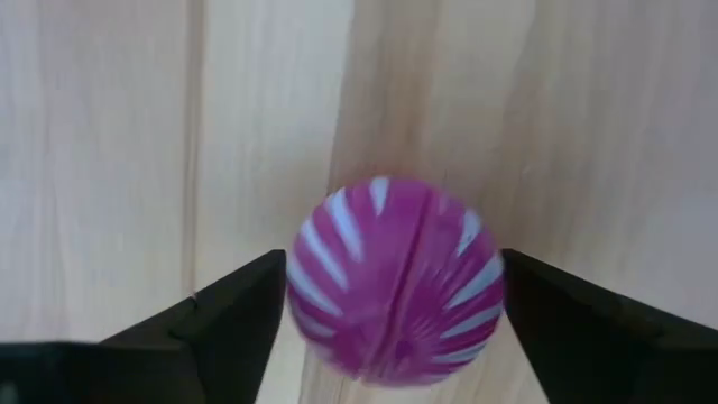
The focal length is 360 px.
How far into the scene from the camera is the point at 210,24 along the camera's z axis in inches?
4.08

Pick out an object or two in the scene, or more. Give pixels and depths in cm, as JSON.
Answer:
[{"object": "table", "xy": [134, 136], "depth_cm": 11.6}]

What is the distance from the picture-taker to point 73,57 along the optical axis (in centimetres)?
11.1

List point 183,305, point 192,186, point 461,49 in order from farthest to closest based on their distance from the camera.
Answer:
1. point 192,186
2. point 461,49
3. point 183,305

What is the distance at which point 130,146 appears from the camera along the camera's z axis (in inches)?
4.59

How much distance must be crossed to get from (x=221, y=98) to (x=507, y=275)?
0.10m

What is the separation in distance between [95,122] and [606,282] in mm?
169

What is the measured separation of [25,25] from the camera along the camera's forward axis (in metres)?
0.11

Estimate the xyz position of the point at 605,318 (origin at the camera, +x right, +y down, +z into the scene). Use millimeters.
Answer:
(44, 21, 65)

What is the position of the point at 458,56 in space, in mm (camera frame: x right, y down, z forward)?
(26, -40, 99)

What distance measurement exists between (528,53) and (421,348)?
0.08 meters

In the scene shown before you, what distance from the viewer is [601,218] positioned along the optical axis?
106 millimetres

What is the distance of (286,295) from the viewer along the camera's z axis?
0.10m

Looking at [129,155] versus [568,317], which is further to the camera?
[129,155]

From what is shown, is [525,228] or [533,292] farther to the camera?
[525,228]

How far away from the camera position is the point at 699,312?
4.34 inches

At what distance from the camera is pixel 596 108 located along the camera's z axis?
0.322 ft

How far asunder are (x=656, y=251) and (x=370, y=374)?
0.301 feet
